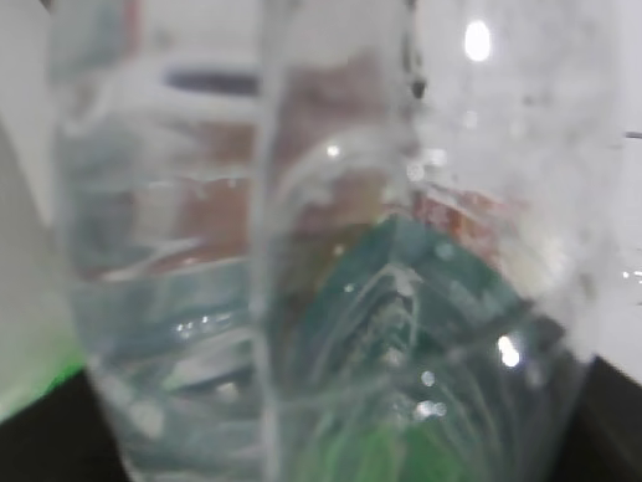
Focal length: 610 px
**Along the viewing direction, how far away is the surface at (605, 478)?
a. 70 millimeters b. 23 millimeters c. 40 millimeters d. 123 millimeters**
a.

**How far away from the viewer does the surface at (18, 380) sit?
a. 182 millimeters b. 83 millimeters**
a.

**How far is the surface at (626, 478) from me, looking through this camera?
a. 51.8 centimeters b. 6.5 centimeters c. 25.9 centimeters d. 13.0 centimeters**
b.

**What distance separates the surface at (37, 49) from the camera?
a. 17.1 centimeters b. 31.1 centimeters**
a.

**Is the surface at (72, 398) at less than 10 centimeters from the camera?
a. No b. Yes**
b.

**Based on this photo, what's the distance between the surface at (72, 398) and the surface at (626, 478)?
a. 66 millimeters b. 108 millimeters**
a.

